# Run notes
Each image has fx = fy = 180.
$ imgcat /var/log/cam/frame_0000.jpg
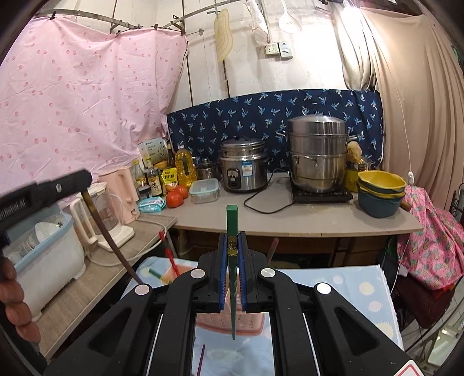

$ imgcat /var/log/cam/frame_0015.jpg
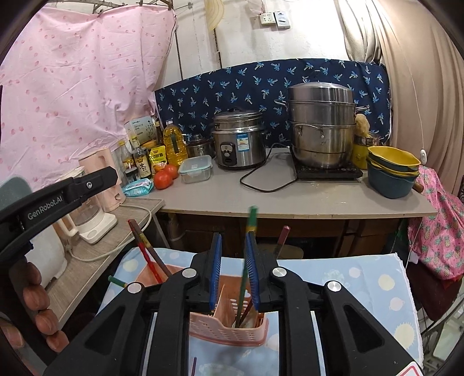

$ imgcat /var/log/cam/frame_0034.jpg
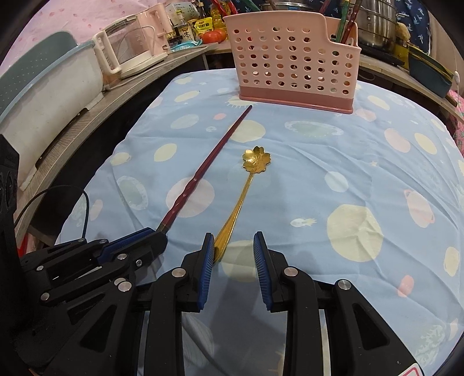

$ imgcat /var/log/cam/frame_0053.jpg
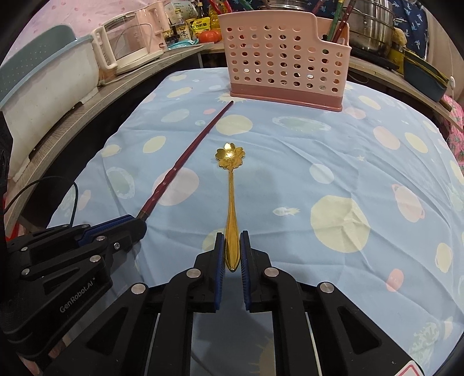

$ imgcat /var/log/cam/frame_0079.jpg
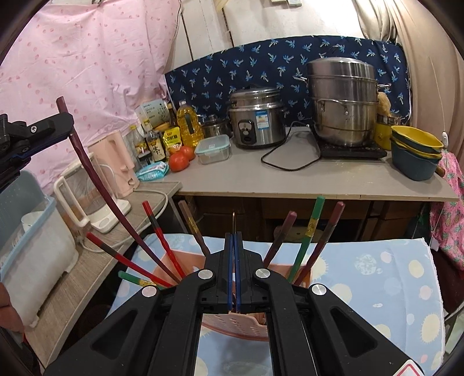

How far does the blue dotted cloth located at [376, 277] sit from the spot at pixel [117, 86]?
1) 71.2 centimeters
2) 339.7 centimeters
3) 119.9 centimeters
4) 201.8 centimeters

3

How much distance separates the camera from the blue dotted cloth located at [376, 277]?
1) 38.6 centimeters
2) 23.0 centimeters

2

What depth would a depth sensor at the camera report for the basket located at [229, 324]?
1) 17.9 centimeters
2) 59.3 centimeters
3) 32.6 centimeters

1

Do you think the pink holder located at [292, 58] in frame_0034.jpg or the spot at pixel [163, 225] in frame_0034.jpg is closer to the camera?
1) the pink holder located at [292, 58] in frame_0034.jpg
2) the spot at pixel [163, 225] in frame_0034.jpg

2

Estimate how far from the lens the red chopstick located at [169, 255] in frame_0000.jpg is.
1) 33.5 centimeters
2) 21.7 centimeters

1

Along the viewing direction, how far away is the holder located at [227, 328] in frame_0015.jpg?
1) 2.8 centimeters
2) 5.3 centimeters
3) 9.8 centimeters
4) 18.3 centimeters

4

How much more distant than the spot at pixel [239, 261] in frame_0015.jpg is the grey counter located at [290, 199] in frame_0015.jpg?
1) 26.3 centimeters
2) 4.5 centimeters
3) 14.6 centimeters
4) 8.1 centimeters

3

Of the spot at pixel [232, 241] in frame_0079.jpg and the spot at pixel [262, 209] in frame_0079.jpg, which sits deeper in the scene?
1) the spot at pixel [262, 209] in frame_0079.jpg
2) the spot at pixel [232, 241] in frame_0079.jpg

1

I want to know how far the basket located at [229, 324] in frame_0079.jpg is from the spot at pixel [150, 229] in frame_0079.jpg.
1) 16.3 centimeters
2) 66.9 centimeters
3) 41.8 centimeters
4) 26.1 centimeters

3

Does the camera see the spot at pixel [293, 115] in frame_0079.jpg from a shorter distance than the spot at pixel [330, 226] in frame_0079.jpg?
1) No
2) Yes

1

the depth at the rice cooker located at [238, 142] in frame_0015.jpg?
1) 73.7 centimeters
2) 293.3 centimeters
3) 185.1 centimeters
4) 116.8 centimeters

1

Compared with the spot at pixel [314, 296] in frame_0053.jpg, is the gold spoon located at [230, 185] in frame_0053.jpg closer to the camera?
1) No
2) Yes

1

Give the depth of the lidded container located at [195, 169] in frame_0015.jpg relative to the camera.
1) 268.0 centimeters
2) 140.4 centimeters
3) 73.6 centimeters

3

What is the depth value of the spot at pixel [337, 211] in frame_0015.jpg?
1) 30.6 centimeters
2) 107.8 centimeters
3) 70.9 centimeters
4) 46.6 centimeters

4

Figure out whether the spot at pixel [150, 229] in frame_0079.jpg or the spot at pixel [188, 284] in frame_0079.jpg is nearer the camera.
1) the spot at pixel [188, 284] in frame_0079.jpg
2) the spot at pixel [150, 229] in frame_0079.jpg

1

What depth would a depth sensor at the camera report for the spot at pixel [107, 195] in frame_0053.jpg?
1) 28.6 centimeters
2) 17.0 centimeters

2

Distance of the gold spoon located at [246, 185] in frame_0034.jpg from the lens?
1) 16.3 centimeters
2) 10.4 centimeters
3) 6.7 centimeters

1

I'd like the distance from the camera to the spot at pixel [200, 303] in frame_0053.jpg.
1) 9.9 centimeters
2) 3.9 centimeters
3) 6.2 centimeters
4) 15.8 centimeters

3

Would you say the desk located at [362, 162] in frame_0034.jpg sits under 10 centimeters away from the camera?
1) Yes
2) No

2

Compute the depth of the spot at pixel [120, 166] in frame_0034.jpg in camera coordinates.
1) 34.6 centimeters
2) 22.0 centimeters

2

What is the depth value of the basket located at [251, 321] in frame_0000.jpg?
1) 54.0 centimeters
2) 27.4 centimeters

2

